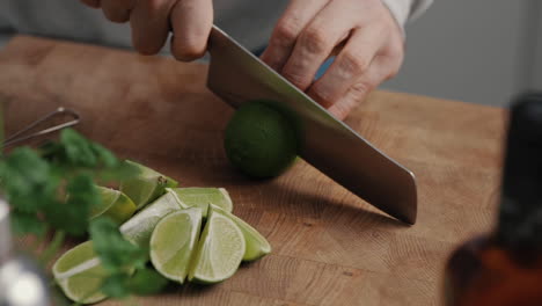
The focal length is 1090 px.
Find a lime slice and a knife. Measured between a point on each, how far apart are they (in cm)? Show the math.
Lime slice: pixel (175, 242), depth ≈ 64.5 cm
Knife: pixel (314, 130), depth ≈ 72.0 cm
Offset in the image plane ≈ 11.0 cm
Depth offset = 72.0 - 64.5 = 7.5 cm
Distance = sqrt(offset in the image plane^2 + depth offset^2) = sqrt(11.0^2 + 7.5^2) = 13.3 cm
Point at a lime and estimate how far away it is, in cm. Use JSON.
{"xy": [259, 140], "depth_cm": 71.2}
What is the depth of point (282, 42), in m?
0.760
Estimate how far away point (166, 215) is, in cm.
66.1
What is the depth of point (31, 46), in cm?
90.7
